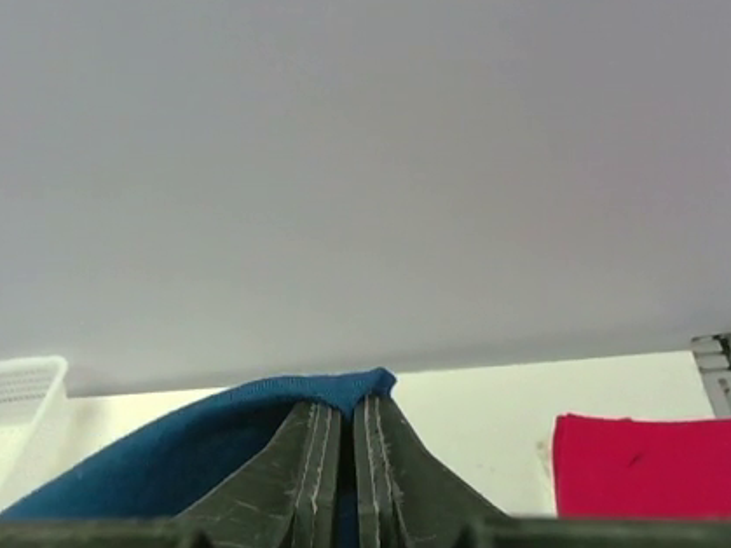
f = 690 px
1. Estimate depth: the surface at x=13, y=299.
38.5 inches
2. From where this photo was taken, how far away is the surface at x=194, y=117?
30.1 inches
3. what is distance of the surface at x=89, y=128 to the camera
30.9 inches
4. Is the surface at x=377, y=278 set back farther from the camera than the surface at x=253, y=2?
yes
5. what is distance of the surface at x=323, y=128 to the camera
29.9 inches
